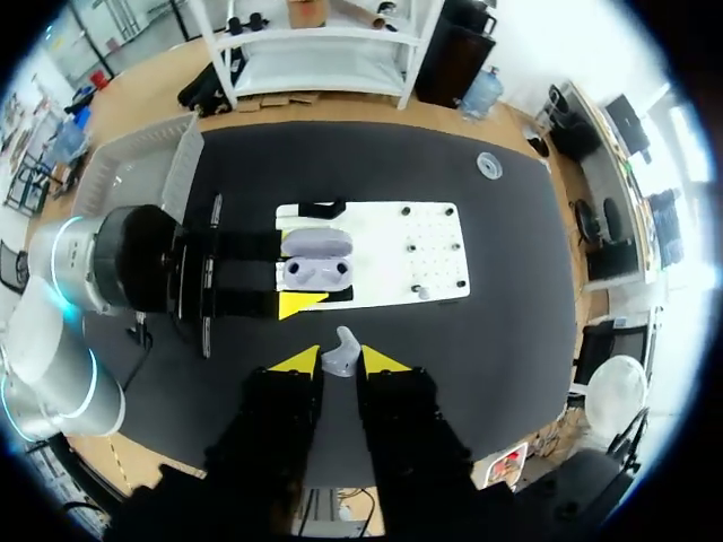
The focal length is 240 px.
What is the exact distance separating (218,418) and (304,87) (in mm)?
1594

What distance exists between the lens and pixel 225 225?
34.3 cm

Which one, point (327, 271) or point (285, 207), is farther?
point (285, 207)

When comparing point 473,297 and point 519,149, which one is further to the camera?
point 519,149

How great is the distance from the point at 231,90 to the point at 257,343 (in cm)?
154.9

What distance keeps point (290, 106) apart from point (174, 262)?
5.005 ft

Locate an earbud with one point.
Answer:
(340, 359)

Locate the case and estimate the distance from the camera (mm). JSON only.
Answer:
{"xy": [318, 272], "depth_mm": 164}

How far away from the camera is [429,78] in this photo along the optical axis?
1166 millimetres

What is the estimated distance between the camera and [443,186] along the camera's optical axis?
0.39 m

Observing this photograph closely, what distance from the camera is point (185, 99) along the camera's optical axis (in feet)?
3.57

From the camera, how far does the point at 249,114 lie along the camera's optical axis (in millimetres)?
1230

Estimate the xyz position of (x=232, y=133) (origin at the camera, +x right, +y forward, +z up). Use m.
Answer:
(-0.227, 0.379, 0.255)

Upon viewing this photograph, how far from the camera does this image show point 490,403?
32.2cm

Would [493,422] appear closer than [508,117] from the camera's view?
Yes

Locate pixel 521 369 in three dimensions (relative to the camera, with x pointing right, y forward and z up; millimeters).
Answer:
(337, 338, -207)

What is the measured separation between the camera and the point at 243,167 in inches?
14.40

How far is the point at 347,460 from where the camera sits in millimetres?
285

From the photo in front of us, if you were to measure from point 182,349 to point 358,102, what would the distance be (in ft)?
5.25
